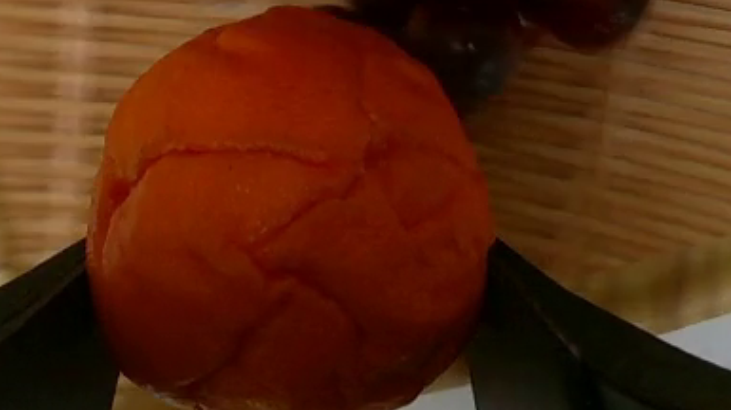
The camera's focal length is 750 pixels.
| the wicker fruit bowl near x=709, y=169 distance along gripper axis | 0.01 m |
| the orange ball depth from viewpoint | 0.09 m |
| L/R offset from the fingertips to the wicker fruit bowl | right by 0.08 m |
